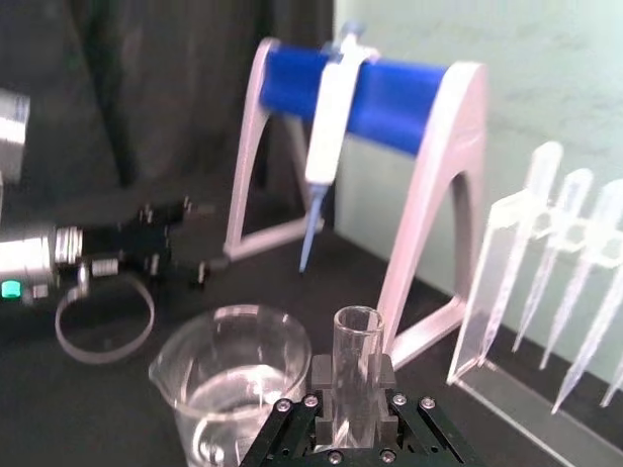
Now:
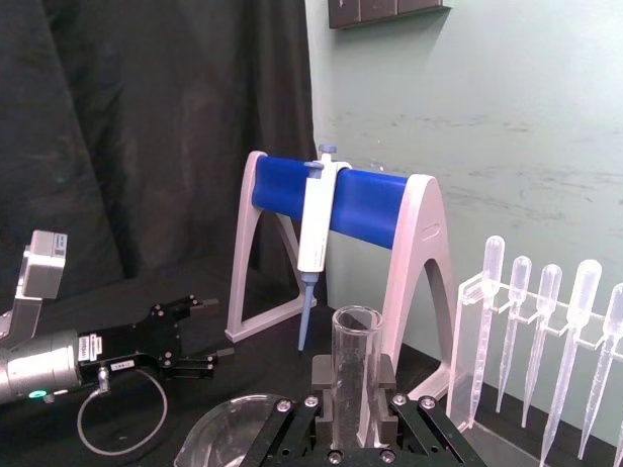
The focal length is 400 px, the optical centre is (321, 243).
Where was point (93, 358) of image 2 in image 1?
[72, 254]
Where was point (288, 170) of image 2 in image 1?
[303, 63]
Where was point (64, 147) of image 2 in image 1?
[50, 26]
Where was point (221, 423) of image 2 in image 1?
[205, 337]
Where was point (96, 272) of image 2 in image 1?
[90, 176]
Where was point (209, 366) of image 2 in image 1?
[200, 277]
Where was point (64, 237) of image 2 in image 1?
[26, 103]
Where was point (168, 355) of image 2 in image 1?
[155, 257]
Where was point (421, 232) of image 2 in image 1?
[456, 138]
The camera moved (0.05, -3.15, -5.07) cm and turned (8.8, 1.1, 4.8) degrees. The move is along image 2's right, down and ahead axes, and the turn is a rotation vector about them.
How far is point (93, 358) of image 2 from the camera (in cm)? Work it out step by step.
Match in image 1: (72, 254)
Lens distortion: small
Without the rotation = (72, 254) rotated by (-8.8, -1.1, -4.8) degrees = (60, 339)
Shift in x = 60 - 93 = -33 px
Pixels from centre = 60 - 321 = -261 px
Depth = (focal length · move right - pixels from centre · move ahead) / shift = (400 · 0.05 - (-261) · (-5.07)) / (-33) = (20 - 1323.27) / (-33) = -1303.27 / (-33) = 39.5 cm
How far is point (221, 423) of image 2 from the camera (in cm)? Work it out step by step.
Match in image 1: (205, 337)
Lens distortion: small
Without the rotation = (205, 337) rotated by (-8.8, -1.1, -4.8) degrees = (202, 416)
Shift in x = 202 - 221 = -19 px
Pixels from centre = 202 - 321 = -119 px
Depth = (focal length · move right - pixels from centre · move ahead) / shift = (400 · 0.05 - (-119) · (-5.07)) / (-19) = (20 - 603.33) / (-19) = -583.33 / (-19) = 30.7 cm
